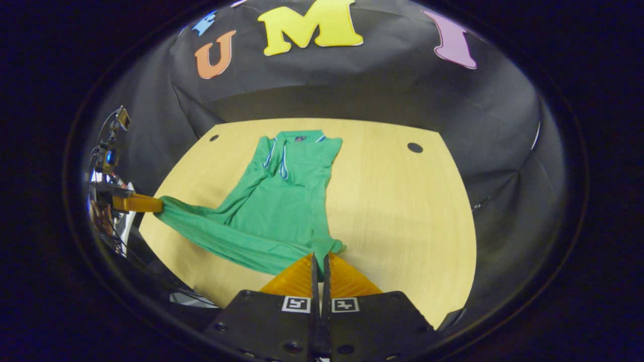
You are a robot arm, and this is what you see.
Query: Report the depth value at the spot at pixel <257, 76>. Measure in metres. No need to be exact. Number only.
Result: 0.44
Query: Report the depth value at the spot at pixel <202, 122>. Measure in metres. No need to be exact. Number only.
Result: 0.69
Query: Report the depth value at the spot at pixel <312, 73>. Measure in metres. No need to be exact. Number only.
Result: 0.41
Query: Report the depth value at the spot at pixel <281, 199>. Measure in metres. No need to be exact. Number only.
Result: 0.36
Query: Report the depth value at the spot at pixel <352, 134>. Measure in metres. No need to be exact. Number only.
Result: 0.51
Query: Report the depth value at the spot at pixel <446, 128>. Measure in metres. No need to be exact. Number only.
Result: 0.45
